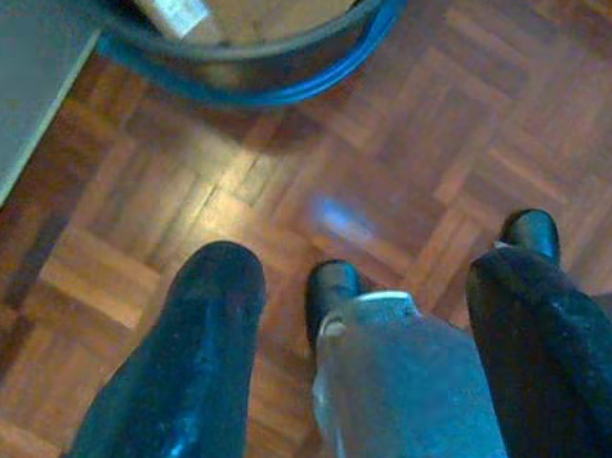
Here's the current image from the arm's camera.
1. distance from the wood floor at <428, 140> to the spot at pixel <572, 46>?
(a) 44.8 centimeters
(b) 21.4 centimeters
b
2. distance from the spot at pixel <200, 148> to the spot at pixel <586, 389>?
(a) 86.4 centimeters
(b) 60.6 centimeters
b
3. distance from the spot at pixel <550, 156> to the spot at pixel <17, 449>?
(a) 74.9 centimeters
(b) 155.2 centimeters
a
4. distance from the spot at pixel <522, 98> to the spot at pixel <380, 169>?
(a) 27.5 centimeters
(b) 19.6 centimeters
b
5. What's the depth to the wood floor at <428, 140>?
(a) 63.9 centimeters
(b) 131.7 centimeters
a
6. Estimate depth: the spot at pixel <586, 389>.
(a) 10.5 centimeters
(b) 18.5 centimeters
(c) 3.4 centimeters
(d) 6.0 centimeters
d
